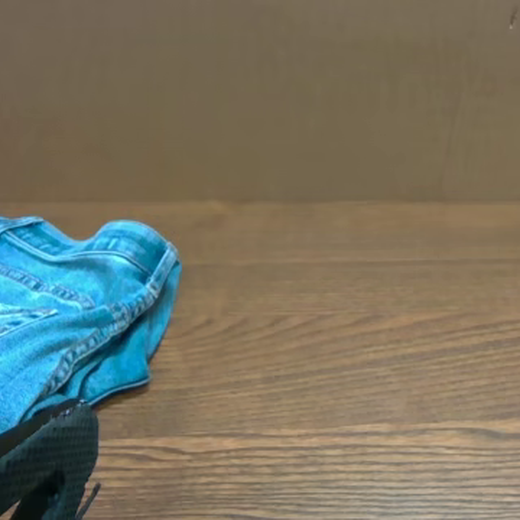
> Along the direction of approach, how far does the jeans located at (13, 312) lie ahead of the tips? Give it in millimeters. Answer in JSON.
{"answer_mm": 189}
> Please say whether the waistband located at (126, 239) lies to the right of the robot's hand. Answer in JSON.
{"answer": false}
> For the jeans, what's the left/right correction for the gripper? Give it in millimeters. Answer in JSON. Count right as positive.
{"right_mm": -203}
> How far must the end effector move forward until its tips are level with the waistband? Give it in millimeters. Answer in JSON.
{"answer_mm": 265}
